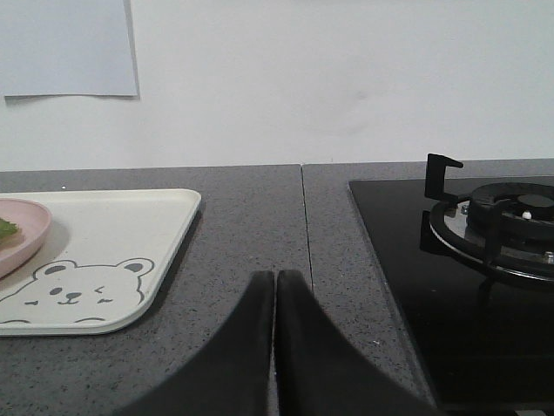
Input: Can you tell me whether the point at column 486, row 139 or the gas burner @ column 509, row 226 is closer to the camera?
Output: the gas burner @ column 509, row 226
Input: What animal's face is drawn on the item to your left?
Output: A bear's face
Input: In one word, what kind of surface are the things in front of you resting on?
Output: Countertop
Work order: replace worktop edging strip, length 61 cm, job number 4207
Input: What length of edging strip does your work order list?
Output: The work order lists a length of 61 cm.
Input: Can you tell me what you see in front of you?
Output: I see a dark speckled surface with a white tray and a pink dish on the left, a black hob on the right, and a white wall behind.
